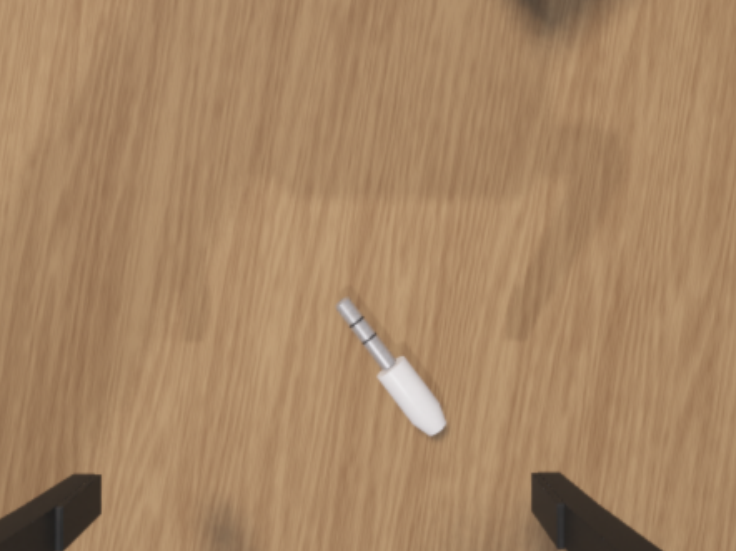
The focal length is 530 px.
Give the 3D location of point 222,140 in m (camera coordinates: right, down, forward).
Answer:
(-0.054, -0.050, 0.195)

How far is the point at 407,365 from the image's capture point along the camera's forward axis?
0.190 metres

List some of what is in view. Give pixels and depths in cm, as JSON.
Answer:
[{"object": "plug", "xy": [395, 373], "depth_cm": 18.7}]

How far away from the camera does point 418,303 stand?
199 mm

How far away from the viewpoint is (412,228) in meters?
0.198

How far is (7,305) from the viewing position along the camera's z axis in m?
0.195

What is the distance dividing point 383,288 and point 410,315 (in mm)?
14

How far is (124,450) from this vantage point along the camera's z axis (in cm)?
19.8

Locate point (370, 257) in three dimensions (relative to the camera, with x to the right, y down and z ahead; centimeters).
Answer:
(0.1, -0.7, 19.8)

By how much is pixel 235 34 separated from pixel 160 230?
7.8 cm

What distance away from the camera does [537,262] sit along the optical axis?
200mm

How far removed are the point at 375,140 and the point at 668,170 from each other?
111 millimetres

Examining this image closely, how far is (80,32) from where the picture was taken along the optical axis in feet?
0.633

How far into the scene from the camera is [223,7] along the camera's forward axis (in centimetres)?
19.4

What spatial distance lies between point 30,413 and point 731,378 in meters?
0.262
